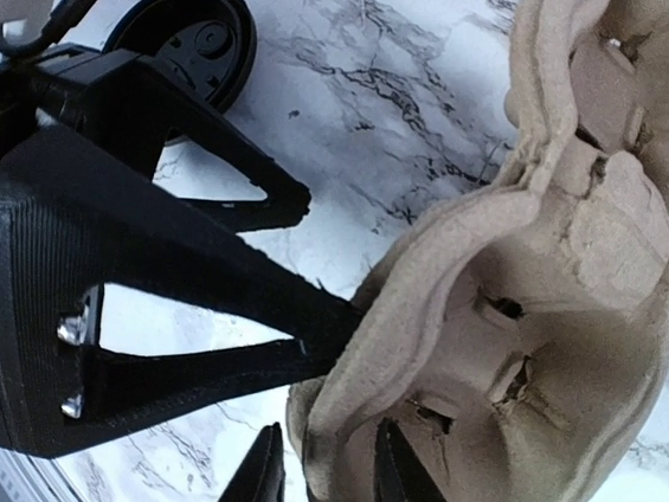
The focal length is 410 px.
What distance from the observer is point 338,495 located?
3.57 inches

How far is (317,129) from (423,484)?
143 millimetres

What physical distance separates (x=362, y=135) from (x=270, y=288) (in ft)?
0.369

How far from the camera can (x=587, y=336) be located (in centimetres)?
11.4

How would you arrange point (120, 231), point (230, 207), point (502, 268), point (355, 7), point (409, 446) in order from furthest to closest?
point (355, 7) > point (230, 207) > point (502, 268) > point (409, 446) > point (120, 231)

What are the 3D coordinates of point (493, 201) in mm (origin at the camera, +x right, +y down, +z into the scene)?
(33, -10, 80)

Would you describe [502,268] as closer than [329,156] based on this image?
Yes

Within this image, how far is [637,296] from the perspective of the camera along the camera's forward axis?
0.086 meters

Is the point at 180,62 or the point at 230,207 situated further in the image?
the point at 180,62

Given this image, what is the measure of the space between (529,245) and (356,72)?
0.369 feet

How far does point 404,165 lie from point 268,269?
0.348ft

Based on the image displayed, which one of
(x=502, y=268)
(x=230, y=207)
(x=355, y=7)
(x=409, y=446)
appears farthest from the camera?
(x=355, y=7)

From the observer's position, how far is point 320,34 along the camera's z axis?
0.557 feet

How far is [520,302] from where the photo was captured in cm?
11.7

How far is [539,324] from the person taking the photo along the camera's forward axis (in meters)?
0.125

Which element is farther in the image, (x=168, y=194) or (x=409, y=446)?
(x=409, y=446)

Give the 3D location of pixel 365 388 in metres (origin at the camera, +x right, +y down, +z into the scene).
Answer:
(0.007, 0.029, 0.083)

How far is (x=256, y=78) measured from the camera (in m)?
0.177

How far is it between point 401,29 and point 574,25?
0.100 m

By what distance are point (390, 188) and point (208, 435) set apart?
14.7 cm

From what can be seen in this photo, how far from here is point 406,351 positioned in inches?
3.26

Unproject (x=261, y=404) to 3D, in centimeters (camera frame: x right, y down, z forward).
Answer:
(-3.3, 7.1, 17.8)

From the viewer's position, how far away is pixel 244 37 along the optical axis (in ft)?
0.519
